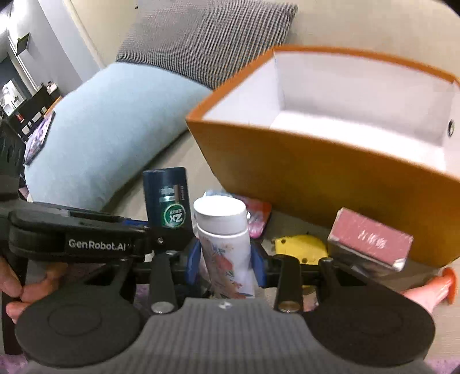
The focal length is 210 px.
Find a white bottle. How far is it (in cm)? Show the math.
Pixel: (221, 217)
Edge pixels: (202, 250), (249, 243)
Size in pixels = √((249 − 202)² + (250 − 243)²) = 48 px
Actual size ≈ 2.7 cm
Distance from the camera = focal length × actual size / size in pixels = 210 × 2.7 / 48 = 11.8 cm
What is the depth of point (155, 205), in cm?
16.0
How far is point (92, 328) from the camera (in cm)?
4.1
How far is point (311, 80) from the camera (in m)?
0.292
